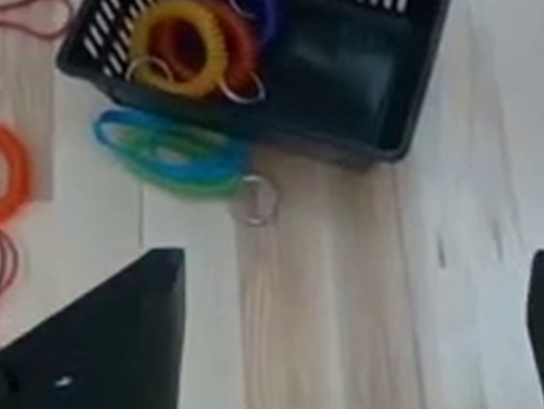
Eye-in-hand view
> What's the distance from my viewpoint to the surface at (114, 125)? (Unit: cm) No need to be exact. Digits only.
44
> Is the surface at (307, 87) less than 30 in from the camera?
yes
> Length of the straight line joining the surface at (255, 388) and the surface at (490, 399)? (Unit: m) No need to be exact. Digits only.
0.10
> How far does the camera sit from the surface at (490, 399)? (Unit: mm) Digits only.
398
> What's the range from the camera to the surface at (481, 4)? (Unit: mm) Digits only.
442
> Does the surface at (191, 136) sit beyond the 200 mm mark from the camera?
yes
